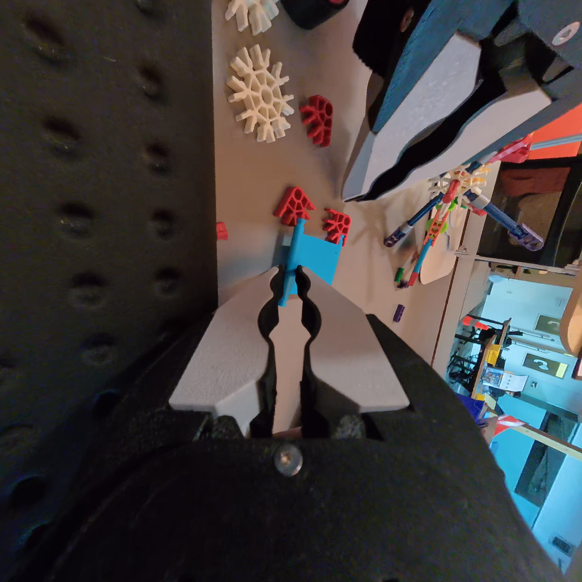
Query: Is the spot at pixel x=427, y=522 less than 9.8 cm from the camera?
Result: yep
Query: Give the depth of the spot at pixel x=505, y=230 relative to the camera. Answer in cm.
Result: roughly 118 cm
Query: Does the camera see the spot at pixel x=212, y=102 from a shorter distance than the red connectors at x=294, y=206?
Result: yep
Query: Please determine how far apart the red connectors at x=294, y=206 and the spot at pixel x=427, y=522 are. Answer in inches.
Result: roughly 6 in
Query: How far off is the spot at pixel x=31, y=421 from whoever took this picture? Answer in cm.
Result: roughly 8 cm
